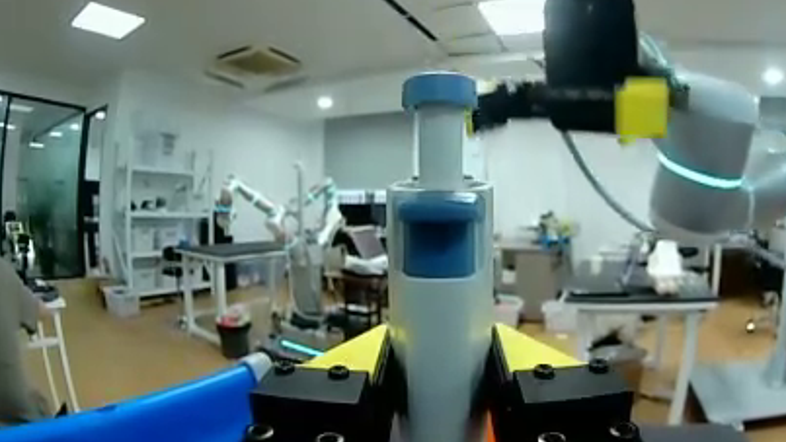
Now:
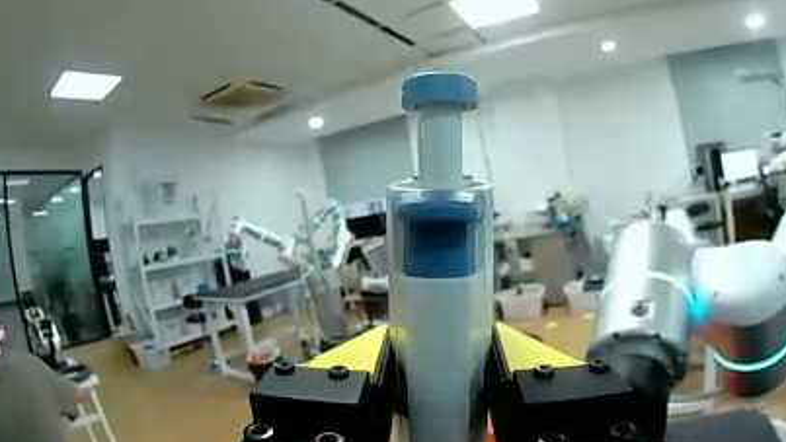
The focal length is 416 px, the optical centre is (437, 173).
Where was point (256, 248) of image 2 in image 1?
[245, 210]
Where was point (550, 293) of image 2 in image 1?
[528, 308]
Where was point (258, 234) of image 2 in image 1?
[250, 196]
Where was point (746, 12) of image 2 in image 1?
[765, 65]
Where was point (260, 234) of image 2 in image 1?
[252, 196]
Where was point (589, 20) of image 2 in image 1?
hidden
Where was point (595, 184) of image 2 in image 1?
[590, 208]
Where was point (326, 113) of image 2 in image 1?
[337, 95]
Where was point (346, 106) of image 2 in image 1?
[358, 90]
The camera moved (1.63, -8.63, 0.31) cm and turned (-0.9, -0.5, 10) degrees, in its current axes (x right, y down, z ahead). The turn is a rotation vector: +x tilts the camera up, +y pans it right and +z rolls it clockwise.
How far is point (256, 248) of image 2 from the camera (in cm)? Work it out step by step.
Same point in image 1: (245, 210)
Lens distortion: too large to triangulate
Depth by eye ≈ 512.3 cm
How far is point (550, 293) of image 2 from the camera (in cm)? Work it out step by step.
Same point in image 1: (528, 308)
Lens distortion: too large to triangulate
Depth by eye ≈ 373.5 cm
